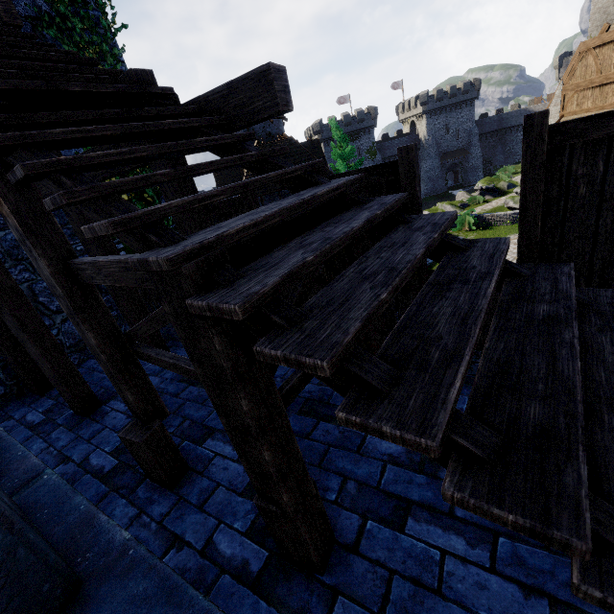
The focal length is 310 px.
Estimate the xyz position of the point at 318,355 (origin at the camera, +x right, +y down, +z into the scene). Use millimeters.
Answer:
(36, 159, 1009)

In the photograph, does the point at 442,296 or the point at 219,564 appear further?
the point at 219,564

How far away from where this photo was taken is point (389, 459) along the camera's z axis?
3096 millimetres

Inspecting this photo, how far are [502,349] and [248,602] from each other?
260 cm

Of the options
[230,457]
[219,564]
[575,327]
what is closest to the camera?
[575,327]

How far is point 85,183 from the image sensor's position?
1725 millimetres

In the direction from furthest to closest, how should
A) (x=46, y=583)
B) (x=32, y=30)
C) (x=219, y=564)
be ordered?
(x=32, y=30) → (x=219, y=564) → (x=46, y=583)

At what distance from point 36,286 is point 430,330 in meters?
8.02

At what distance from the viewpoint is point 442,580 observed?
217 cm

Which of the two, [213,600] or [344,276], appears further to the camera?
[213,600]

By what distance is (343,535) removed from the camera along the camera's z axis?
2.58m

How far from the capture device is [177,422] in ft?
14.3

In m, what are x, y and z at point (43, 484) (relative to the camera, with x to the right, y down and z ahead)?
(-2.13, 1.43, 2.48)

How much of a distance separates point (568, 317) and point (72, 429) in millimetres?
6260

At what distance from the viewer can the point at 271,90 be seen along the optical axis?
2.87 m

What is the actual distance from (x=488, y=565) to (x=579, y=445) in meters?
1.93

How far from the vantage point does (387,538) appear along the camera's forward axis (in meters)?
2.47

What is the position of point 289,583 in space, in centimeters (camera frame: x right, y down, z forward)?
(-14, 215, 238)

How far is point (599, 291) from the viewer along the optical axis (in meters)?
1.91

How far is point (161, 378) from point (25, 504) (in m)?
3.26

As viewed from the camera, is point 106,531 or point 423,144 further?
point 423,144

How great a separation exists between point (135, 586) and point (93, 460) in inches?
126

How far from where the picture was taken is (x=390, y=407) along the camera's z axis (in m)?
1.02
